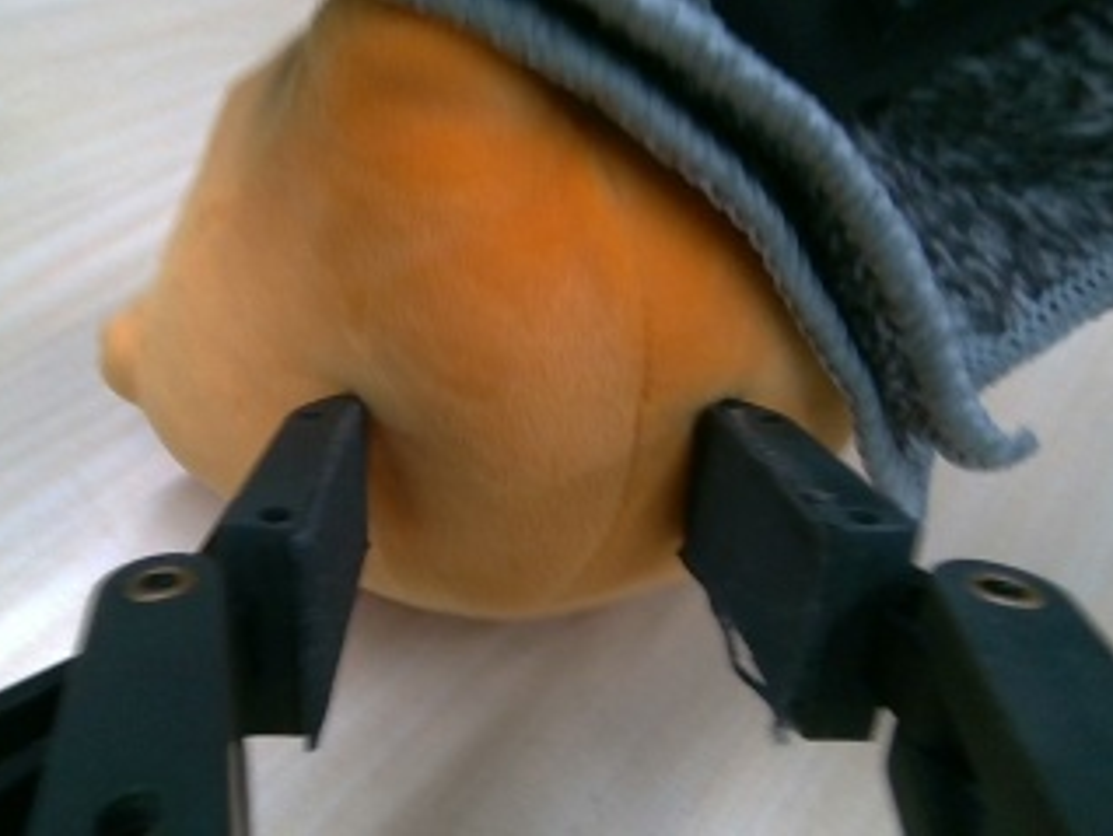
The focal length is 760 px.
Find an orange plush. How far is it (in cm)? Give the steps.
Location: (442, 257)
Endpoints: (203, 169), (684, 482)
Span in the image = sqrt((684 - 203)^2 + (482 - 169)^2) = 574 px
Real span ≈ 8.2 cm
Depth = focal length * real span / span in the image = 760 * 8.2 / 574 = 10.9 cm
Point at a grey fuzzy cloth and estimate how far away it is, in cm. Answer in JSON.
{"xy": [964, 215], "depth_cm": 9.4}
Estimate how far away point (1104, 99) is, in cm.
8.4
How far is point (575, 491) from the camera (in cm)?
9.8
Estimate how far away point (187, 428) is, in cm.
13.3
